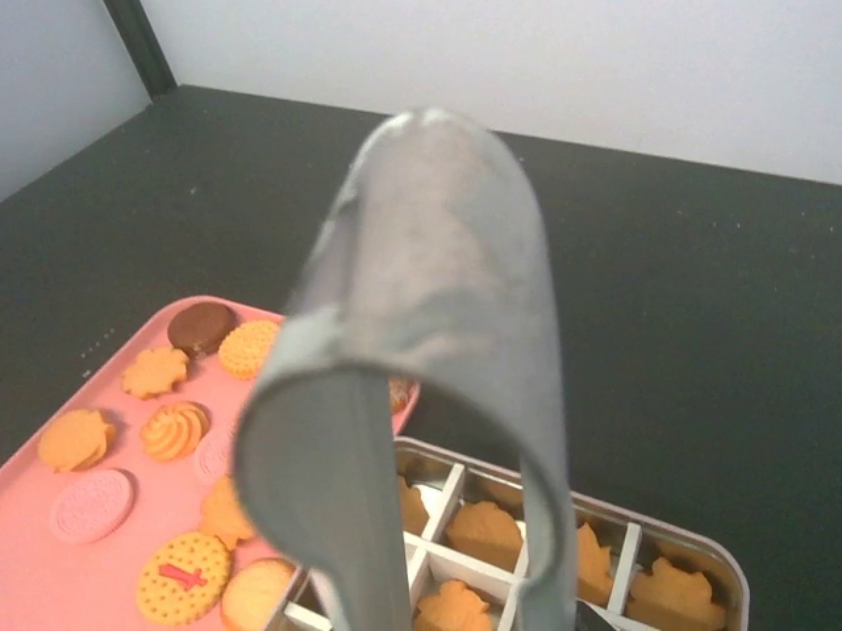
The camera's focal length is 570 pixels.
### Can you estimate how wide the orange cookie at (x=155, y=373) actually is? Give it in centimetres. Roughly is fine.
4 centimetres

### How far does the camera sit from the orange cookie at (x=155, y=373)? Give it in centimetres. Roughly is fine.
38 centimetres

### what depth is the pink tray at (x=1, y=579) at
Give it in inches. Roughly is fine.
12 inches

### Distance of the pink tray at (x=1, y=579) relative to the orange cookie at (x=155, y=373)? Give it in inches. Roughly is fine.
5 inches

